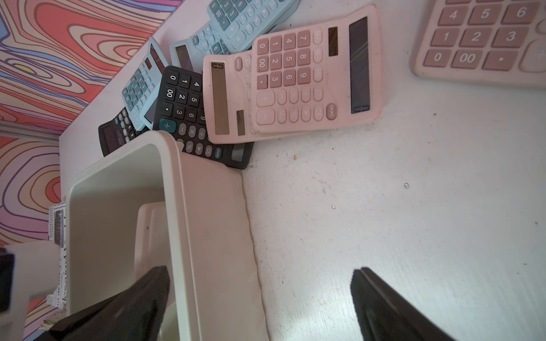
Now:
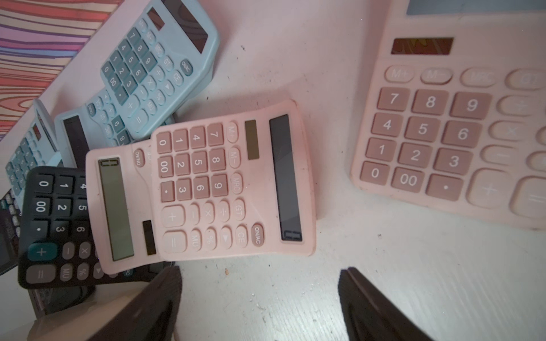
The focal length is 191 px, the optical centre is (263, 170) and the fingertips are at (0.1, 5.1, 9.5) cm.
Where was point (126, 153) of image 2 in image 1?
[229, 60]
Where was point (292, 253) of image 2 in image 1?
[359, 122]
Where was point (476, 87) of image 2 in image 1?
out of view
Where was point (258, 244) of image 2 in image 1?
[331, 118]
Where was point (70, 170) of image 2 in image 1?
[188, 72]
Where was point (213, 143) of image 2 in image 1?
[302, 44]
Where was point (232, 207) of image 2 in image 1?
[313, 91]
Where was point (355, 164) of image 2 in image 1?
[419, 54]
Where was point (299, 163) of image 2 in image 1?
[374, 50]
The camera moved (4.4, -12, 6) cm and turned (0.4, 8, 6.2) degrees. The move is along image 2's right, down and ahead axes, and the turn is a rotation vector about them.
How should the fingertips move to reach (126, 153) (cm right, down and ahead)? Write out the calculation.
Match in image 1: (229, 60)
Lens distortion: small, but non-square pixels can throw off triangulation
Estimated depth ≈ 20.3 cm
Right of the camera = (x - centre x) × depth / focal length = (126 - 263) × 20.3 / 191 = -14.6 cm
Down from the camera = (y - centre y) × depth / focal length = (153 - 170) × 20.3 / 191 = -1.8 cm
From the fingertips = (right, down, depth) - fingertips = (-14.6, -1.8, 20.3) - (0.1, 5.1, 9.5) = (-14.7, -6.9, 10.8) cm
Between the fingers? no
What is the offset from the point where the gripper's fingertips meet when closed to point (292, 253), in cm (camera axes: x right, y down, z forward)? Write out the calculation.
Match in image 1: (359, 122)
Lens distortion: small
With the camera's turn undone = (359, 122) rotated by (-0.4, -8, -6.2) degrees = (322, 118)
Disparity in y = 118 - 253 = -135 px
Pixels from centre = 118 - 170 = -52 px
Depth = (focal length × move down - pixels from centre × move ahead) / disparity = (191 × (-12) - (-52) × 6) / (-135) = (-2292 - (-312)) / (-135) = -1980 / (-135) = 14.7 cm
Right of the camera ≈ 2.2 cm
Down from the camera ≈ 6.0 cm
From the fingertips = (right, down, depth) - fingertips = (2.2, 6.0, 14.7) - (0.1, 5.1, 9.5) = (2.1, 0.9, 5.2) cm
Between the fingers? no
